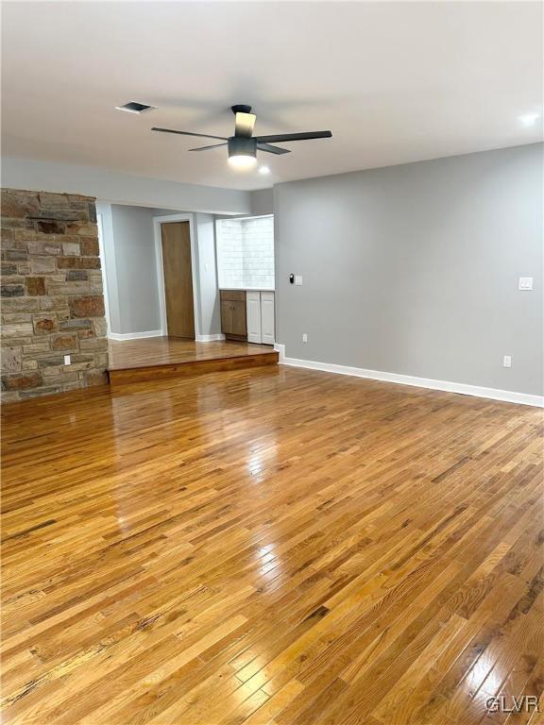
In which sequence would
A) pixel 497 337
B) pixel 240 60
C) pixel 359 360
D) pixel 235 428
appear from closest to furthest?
pixel 240 60 → pixel 235 428 → pixel 497 337 → pixel 359 360

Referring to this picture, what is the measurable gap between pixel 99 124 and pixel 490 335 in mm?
4125

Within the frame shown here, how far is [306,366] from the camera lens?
6586 mm

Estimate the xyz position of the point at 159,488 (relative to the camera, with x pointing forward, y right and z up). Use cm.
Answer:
(296, -72, -80)

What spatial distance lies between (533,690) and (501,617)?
1.09 feet

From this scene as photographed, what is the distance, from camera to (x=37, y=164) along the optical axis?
490 centimetres

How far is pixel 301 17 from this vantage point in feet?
6.96

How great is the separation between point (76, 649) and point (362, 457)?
7.28ft

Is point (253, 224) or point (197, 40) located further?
point (253, 224)

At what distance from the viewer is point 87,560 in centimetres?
224

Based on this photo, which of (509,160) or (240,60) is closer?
(240,60)

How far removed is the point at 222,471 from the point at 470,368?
3.17m

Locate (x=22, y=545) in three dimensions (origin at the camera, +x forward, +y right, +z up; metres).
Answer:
(2.38, -1.28, -0.93)

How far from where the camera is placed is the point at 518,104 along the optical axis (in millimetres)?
3289

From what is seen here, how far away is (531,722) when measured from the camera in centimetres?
141

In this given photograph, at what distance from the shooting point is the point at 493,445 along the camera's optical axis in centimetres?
362

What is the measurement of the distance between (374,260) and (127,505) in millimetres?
4137

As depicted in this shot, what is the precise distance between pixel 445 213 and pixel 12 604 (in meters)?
4.98

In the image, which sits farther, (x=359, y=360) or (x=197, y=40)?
(x=359, y=360)

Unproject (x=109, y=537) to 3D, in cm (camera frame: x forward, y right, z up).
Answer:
(243, -85, -91)

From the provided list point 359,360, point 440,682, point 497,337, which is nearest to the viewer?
point 440,682

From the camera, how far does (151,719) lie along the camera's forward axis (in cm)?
143

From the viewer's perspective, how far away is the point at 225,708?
146cm
